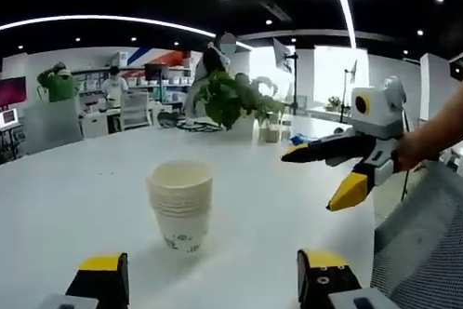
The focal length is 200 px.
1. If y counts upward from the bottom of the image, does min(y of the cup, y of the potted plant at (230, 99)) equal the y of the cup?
yes
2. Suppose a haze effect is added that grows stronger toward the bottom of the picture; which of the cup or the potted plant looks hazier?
the cup
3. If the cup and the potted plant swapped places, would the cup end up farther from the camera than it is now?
yes
